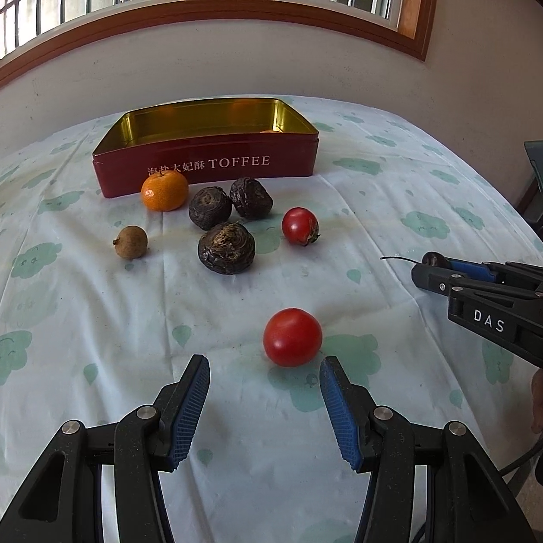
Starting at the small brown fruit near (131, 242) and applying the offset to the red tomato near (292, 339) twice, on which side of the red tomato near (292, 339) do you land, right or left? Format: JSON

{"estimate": "right"}

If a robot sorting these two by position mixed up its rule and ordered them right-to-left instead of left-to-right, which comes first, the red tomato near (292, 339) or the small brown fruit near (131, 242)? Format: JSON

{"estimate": "the red tomato"}

